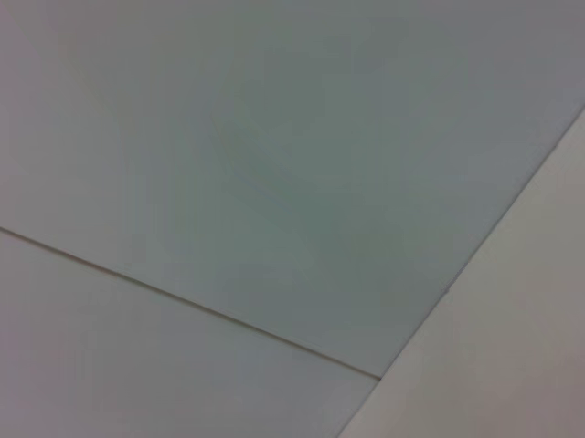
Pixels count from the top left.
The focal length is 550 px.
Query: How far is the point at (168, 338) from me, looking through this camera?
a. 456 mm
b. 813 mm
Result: a. 456 mm
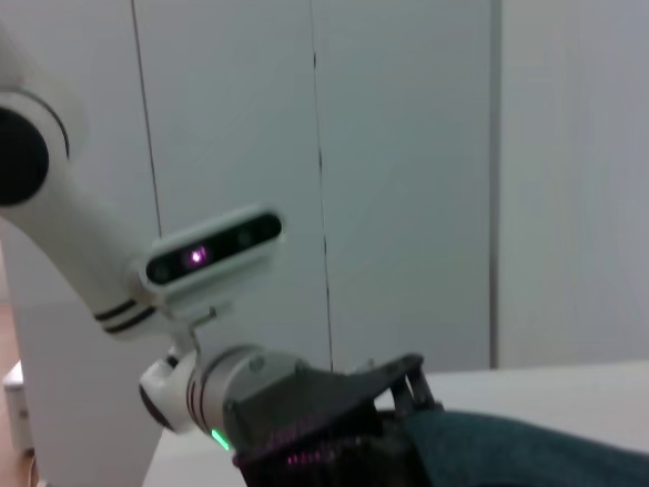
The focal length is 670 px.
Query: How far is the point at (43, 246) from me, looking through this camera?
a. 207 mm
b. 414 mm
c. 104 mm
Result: b. 414 mm
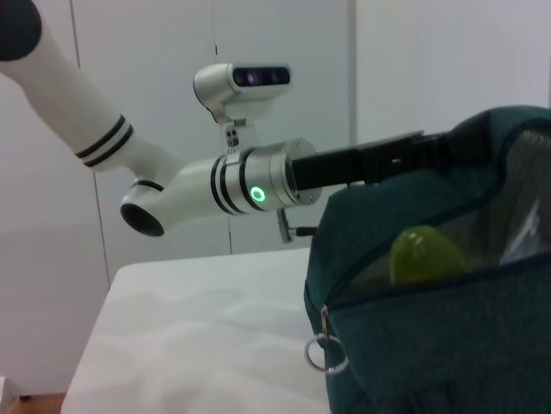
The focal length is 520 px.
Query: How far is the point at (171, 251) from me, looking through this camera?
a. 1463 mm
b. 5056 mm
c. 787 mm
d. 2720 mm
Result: a. 1463 mm
